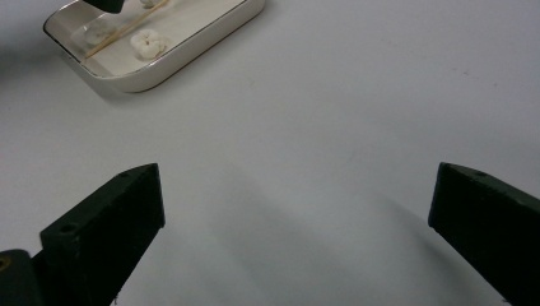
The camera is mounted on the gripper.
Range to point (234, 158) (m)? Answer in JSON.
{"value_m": 0.138}

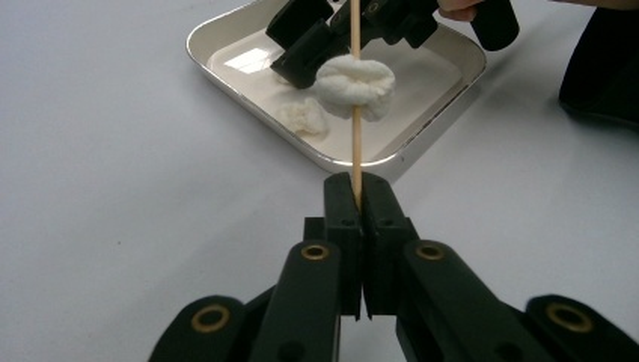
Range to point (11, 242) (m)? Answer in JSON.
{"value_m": 0.137}

